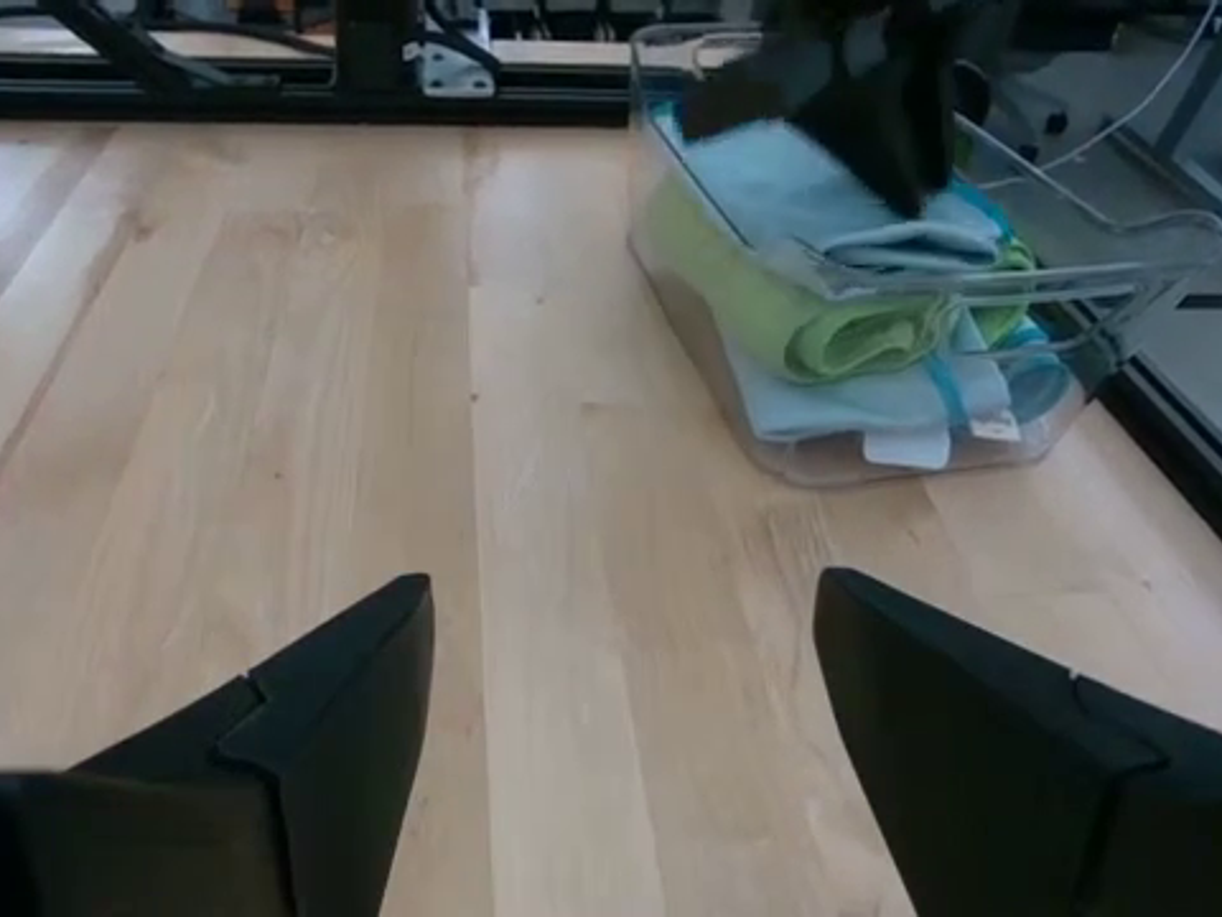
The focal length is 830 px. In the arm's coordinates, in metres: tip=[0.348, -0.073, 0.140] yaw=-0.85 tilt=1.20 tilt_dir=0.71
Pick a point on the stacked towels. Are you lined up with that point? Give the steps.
Stacked towels: pixel (826, 332)
Going straight down, the gripper lands: below the image
Gap right in the image ≈ 0.106 m
Gap up in the image ≈ 0.217 m
Image right, in the arm's axes = (cos(yaw), sin(yaw)) = (cos(-0.85), sin(-0.85)) = (0.660, -0.751)
Image up, in the arm's axes = (-sin(yaw), cos(yaw)) = (0.751, 0.660)
Move = gap right * image right + gap up * image up = 0.106 * (0.660, -0.751) + 0.217 * (0.751, 0.660) = (0.233, 0.064) m
New position = tip + move = (0.348, -0.073) + (0.233, 0.064) = (0.581, -0.009) m
Length of the move = sqrt(0.233^2 + 0.064^2) = 0.242 m
Lined up (within 0.02 m)? 0.242 >= 0.02, so no
